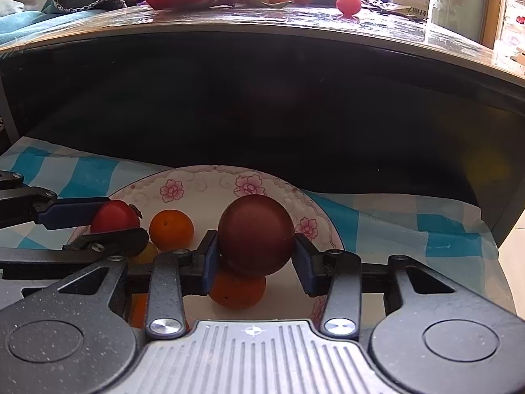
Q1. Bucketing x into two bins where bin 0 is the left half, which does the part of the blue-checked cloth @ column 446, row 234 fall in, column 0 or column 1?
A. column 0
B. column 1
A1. B

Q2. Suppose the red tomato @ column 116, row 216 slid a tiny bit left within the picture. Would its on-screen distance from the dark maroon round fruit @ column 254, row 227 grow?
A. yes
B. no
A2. A

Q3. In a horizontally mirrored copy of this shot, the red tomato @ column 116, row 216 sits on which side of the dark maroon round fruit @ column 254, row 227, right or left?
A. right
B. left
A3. A

